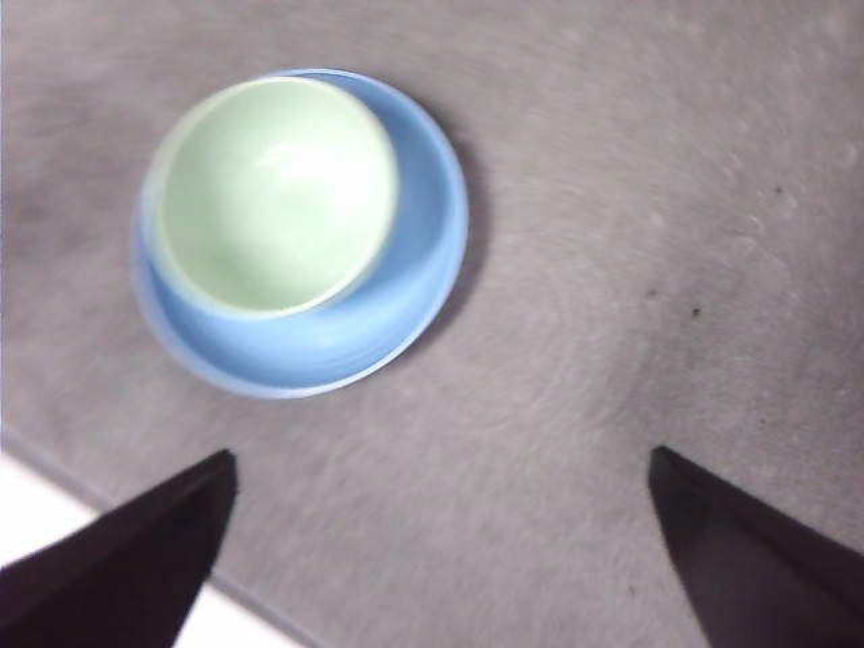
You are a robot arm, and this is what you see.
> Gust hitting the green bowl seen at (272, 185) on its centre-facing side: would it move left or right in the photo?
left
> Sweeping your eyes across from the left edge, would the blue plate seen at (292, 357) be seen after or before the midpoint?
before
